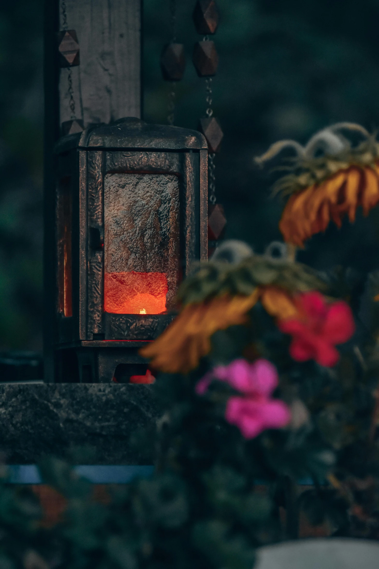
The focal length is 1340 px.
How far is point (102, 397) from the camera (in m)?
1.151
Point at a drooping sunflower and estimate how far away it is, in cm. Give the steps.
Position in the image: (226, 306)
Edges: (143, 355), (298, 263)
Size in pixels = sqrt((298 - 143)^2 + (355 - 263)^2) = 180 px
Physical size ≈ 12.1 cm
Distance from the camera = focal length * physical size / size in pixels = 1340 * 12.1 / 180 = 90.1 cm
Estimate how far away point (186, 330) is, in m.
0.898
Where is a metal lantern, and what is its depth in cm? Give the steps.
Position in the image: (124, 241)
Edges: (92, 380), (149, 125)
Size in pixels = sqrt((149 - 92)^2 + (380 - 125)^2) = 261 px
Physical size ≈ 26.1 cm
Distance from the camera = focal length * physical size / size in pixels = 1340 * 26.1 / 261 = 134.0 cm
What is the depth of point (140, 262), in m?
1.335
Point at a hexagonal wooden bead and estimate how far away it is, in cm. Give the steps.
Position in the image: (173, 61)
Edges: (171, 80), (174, 43)
Size in pixels = sqrt((174 - 171)^2 + (80 - 43)^2) = 37 px
Physical size ≈ 3.9 cm
Distance from the camera = focal length * physical size / size in pixels = 1340 * 3.9 / 37 = 141.2 cm
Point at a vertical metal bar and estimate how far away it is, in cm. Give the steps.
Position in the image: (83, 244)
Edges: (83, 150), (83, 338)
Size in pixels = 338 - 150 = 188 px
Physical size ≈ 18.5 cm
Distance from the camera = focal length * physical size / size in pixels = 1340 * 18.5 / 188 = 131.9 cm
